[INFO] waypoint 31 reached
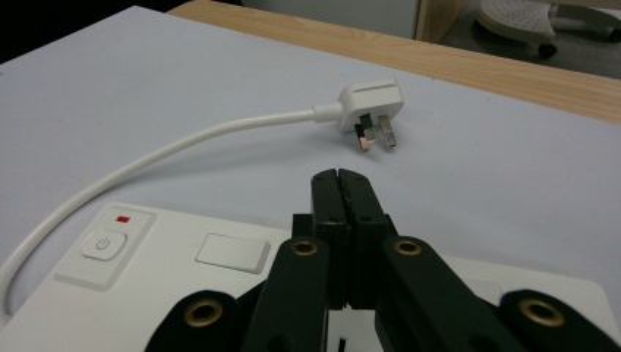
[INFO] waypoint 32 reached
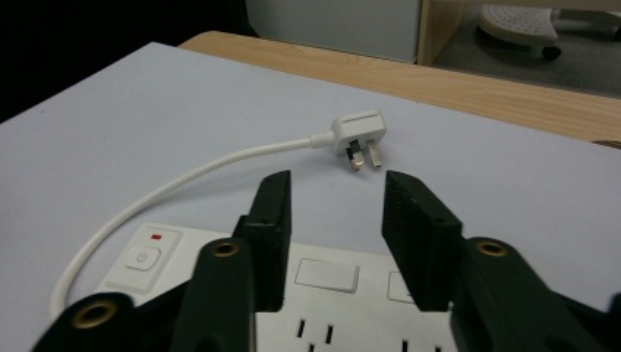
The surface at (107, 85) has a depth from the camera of 39.4 cm.
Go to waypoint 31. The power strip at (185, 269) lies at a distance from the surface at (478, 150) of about 17.2 cm.
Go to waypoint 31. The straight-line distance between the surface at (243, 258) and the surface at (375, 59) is 25.3 cm.
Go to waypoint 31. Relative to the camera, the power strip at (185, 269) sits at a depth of 12.8 cm.
